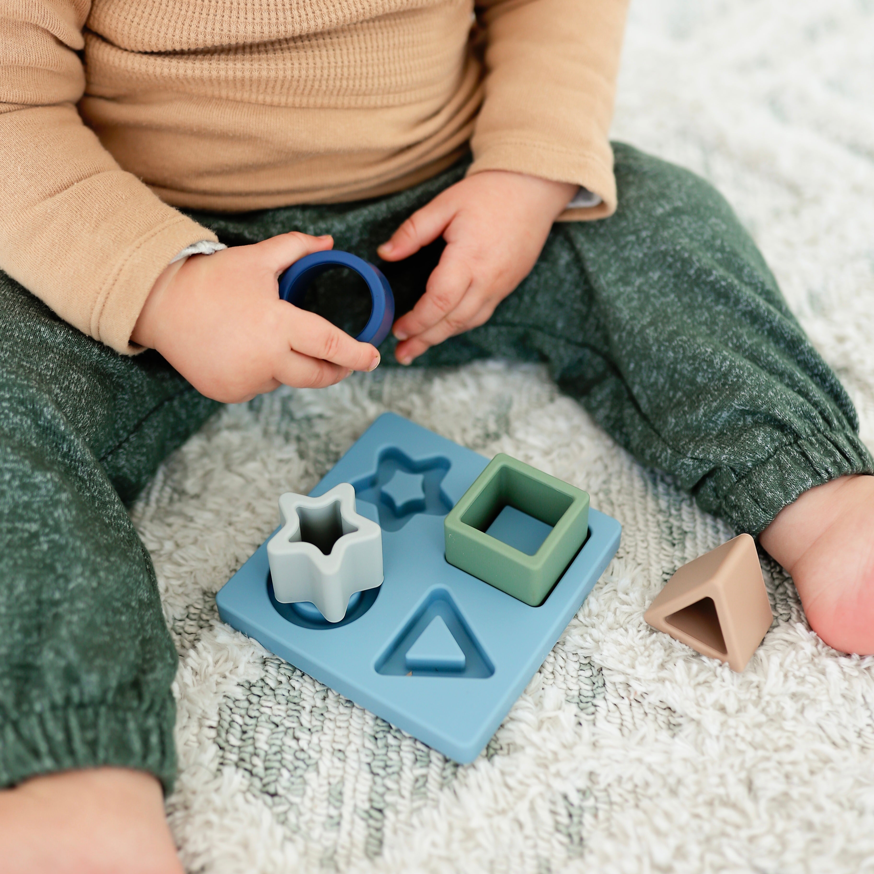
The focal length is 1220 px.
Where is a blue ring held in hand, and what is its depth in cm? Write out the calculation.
Position in the image: (356, 264)
Opposite edges: (292, 264), (393, 312)
Size in pixels = √((393 − 292)² + (312 − 264)²) = 112 px
Real size ≈ 5.0 cm
Depth = focal length × real size / size in pixels = 1220 × 5.0 / 112 = 54.5 cm
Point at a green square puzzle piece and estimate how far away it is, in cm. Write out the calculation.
Position in the image: (525, 500)
Opposite edges: (446, 554), (588, 502)
Size in pixels = √((588 − 446)² + (554 − 502)²) = 151 px
Real size ≈ 6.5 cm
Depth = focal length × real size / size in pixels = 1220 × 6.5 / 151 = 52.5 cm
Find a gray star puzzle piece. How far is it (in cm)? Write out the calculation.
Position in the image: (323, 551)
Opposite edges: (325, 493), (329, 620)
Size in pixels = √((329 − 325)² + (620 − 493)²) = 127 px
Real size ≈ 5.3 cm
Depth = focal length × real size / size in pixels = 1220 × 5.3 / 127 = 50.9 cm
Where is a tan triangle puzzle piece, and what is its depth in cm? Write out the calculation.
Position in the image: (717, 604)
Opposite edges: (685, 642), (755, 543)
Size in pixels = √((755 − 685)² + (642 − 543)²) = 121 px
Real size ≈ 5.1 cm
Depth = focal length × real size / size in pixels = 1220 × 5.1 / 121 = 51.4 cm
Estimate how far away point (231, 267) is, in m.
0.53
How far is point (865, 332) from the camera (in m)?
0.66
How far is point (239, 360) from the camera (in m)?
0.53
